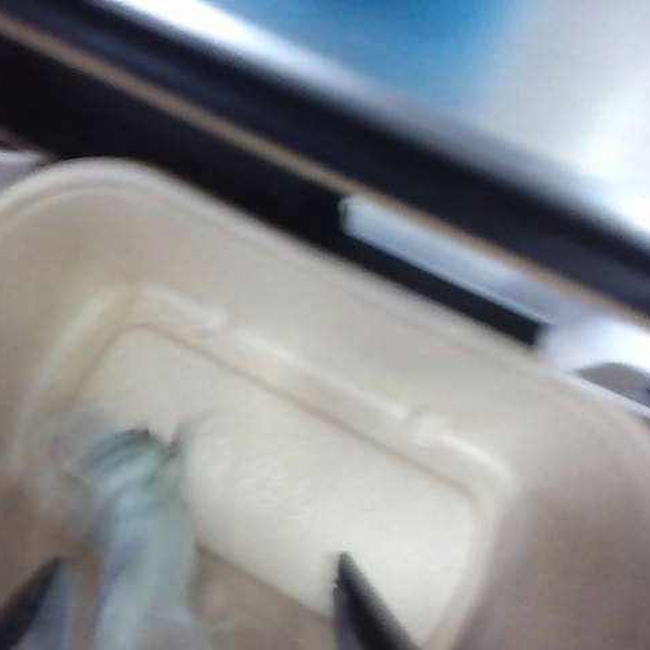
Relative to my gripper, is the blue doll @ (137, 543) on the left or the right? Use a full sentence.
To grasp the blue doll @ (137, 543), the jaws have to slide left.
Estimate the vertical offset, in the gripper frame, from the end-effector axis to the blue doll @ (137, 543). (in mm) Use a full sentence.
In the gripper frame, the vertical correction needed to align with the blue doll @ (137, 543) is 68 mm down.
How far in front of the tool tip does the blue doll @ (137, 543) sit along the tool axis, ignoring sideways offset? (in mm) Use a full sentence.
The approach-axis offset between the TCP and the blue doll @ (137, 543) is 58 mm.
